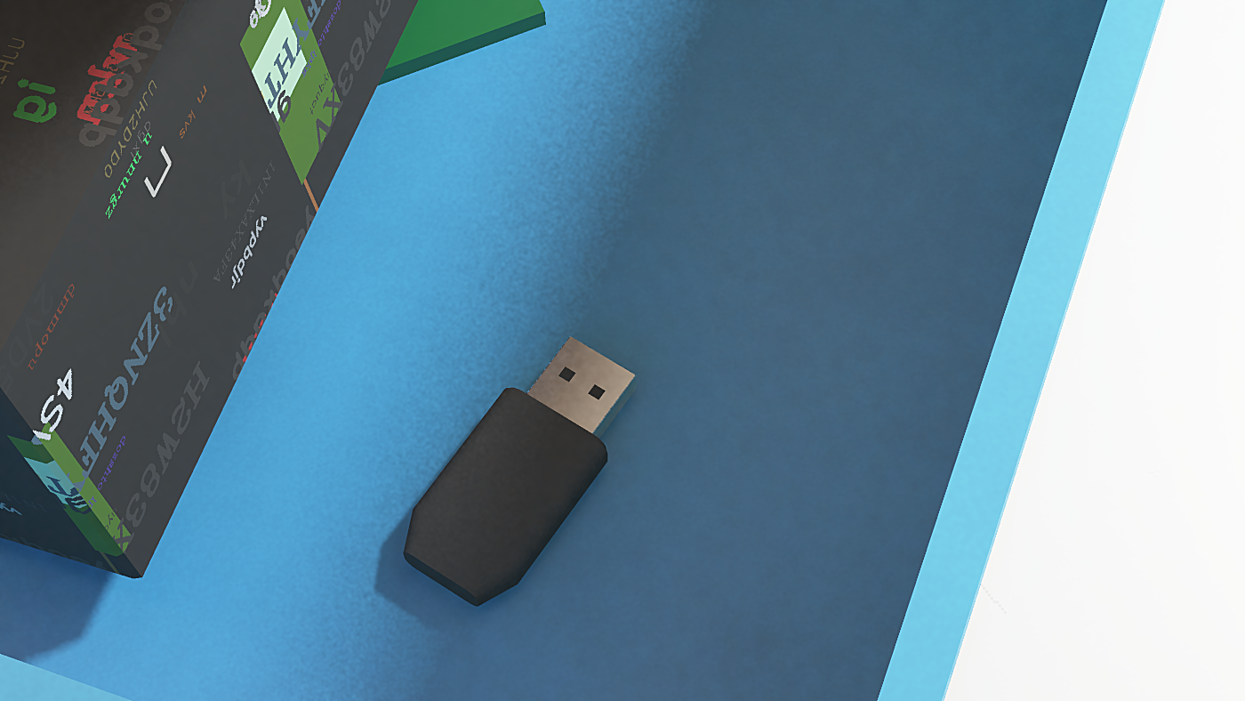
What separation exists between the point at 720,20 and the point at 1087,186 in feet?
0.516

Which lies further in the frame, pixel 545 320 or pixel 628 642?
pixel 545 320

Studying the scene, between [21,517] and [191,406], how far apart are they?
0.092 ft

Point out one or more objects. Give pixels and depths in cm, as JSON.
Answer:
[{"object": "USB stick", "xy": [518, 476], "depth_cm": 34.8}]

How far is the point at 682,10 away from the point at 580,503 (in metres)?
0.088

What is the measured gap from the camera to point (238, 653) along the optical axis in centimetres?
34.5

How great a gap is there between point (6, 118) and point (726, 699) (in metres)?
0.126

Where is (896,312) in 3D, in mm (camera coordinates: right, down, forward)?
(42, -6, 367)

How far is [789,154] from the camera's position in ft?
1.246

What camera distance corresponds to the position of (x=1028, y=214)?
0.374m

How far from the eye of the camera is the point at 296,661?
344 millimetres

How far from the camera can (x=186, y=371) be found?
13.25 inches

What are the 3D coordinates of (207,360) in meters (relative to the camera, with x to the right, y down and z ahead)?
(-0.059, 0.001, 0.342)

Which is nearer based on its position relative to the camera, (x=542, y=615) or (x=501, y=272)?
(x=542, y=615)

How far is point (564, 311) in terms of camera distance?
36.8cm

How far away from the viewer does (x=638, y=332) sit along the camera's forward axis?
0.366 m

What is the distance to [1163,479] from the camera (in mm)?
358

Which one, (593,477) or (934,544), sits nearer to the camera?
(934,544)
